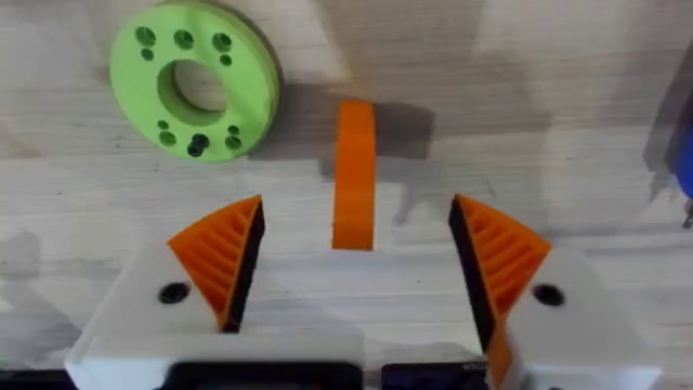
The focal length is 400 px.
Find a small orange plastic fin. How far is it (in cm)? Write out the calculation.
Pixel: (354, 171)
Edges: (335, 174), (374, 176)
Size in the image = sqrt((374 - 335)^2 + (176 - 174)^2) = 39 px
Real size: about 1.9 cm
Depth = focal length * real size / size in the image = 400 * 1.9 / 39 = 19.5 cm
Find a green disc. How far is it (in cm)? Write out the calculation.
Pixel: (181, 31)
Edges: (112, 81), (278, 81)
Size in the image = 278 - 112 = 166 px
Real size: about 8.9 cm
Depth = focal length * real size / size in the image = 400 * 8.9 / 166 = 21.4 cm
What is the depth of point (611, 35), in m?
0.214
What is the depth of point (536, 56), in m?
0.222
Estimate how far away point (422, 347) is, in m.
0.371
